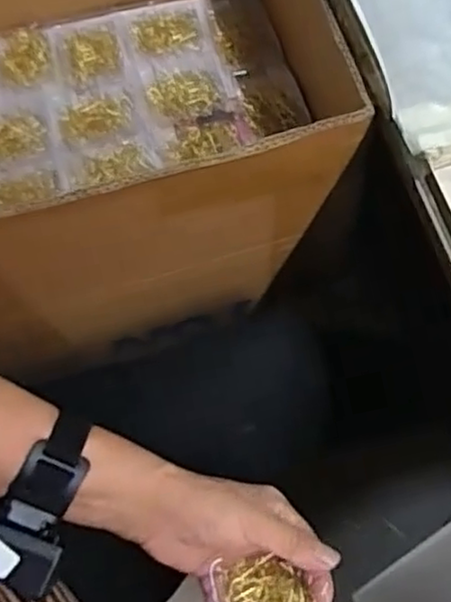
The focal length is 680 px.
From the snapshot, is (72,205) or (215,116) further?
(215,116)

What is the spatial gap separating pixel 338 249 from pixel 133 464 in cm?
31.2

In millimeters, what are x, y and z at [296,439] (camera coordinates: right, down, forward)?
(63, 119, 594)

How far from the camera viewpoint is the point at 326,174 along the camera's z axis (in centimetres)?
50.1

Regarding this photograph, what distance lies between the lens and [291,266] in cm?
67.2

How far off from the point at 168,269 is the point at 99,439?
17.3 cm

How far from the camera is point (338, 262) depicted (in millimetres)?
661

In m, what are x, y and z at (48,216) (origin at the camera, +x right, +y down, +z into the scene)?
(-0.113, -0.055, 0.451)

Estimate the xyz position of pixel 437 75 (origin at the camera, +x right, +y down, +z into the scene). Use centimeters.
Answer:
(14.2, -15.2, 43.3)

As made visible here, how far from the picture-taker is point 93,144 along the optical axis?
24.83 inches

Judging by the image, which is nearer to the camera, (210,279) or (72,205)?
(72,205)

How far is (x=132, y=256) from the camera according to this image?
1.744 feet

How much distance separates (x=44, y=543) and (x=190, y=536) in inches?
3.42

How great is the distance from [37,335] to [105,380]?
0.328ft

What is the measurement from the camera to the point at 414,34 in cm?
44.8

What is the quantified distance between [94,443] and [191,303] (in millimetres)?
237

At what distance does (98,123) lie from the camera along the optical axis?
0.64 meters

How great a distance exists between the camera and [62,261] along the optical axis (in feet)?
1.67

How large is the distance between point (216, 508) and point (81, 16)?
0.51m

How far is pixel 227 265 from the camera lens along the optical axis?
23.47 inches
